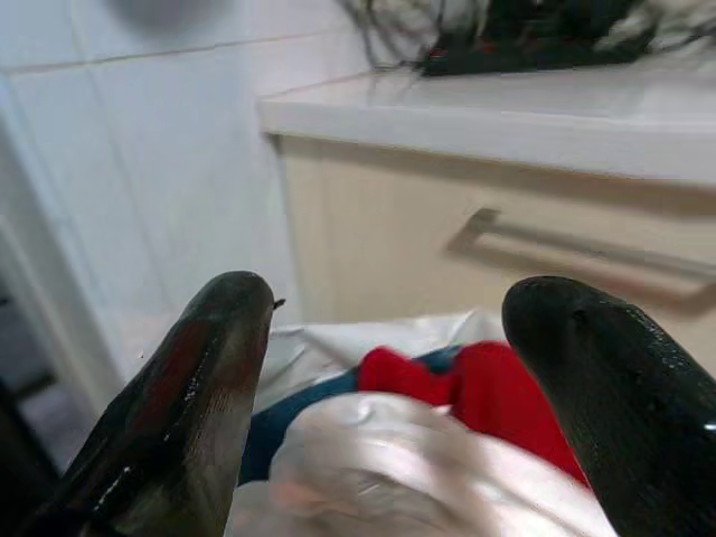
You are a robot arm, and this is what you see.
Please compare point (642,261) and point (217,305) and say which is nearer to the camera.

Point (217,305)

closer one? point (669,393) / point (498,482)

Point (669,393)

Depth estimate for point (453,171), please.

37.1 cm

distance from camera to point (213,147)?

44.3 cm

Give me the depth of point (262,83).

46.6 cm

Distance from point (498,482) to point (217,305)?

13.7 cm

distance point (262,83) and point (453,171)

23.0 cm

